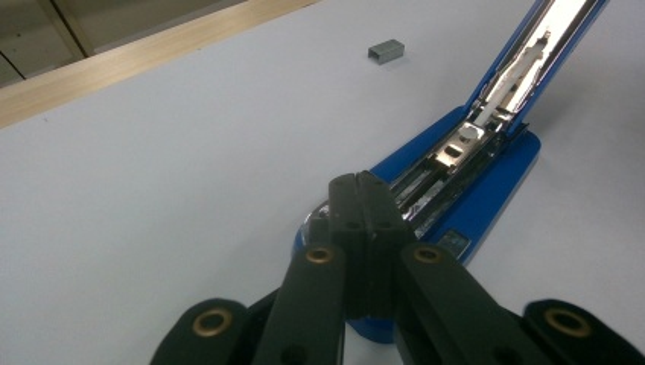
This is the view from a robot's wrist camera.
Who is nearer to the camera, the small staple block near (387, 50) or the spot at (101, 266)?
The spot at (101, 266).

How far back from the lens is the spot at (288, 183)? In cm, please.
About 16.5 centimetres.

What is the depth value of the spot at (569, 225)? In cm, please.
About 14.6 centimetres.

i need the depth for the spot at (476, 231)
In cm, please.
About 13.3 centimetres.

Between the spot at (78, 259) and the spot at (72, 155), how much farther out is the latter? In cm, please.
About 4.0 centimetres.

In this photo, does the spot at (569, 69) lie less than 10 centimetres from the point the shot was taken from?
No.

